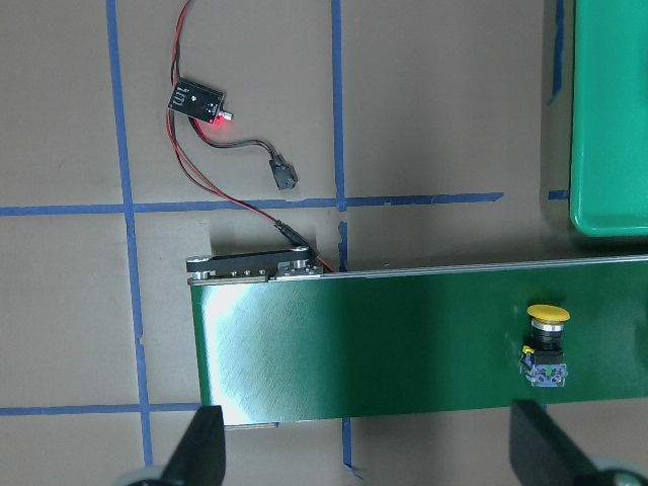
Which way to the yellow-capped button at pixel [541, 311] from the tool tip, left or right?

Right

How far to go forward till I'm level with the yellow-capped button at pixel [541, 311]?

0.310 meters

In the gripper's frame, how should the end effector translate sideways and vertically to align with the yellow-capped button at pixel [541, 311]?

Right: 0.200 meters, down: 0.044 meters

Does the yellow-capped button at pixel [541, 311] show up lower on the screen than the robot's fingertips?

No

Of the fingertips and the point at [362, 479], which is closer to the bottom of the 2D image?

The point at [362, 479]

